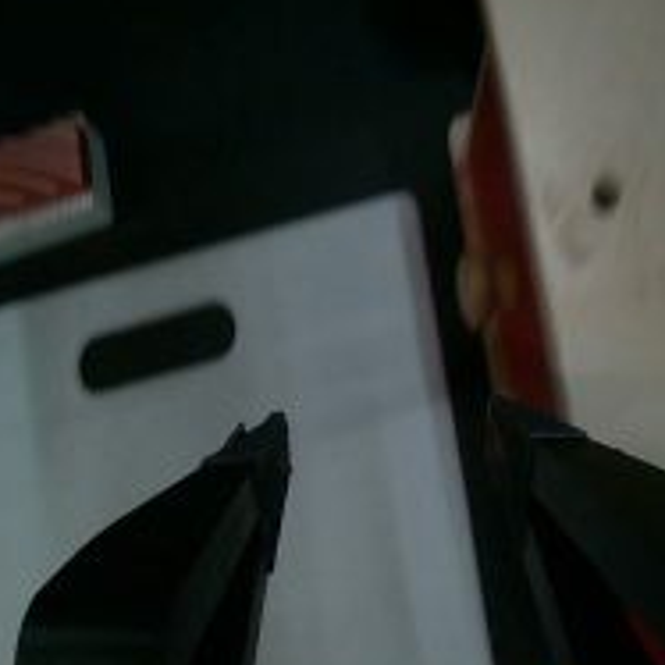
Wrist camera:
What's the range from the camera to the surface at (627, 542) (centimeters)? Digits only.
8.0
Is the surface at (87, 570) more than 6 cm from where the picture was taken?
yes
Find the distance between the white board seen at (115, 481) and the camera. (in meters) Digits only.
0.272
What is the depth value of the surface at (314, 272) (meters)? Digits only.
0.281
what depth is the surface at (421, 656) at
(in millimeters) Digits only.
246
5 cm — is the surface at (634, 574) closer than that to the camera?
no
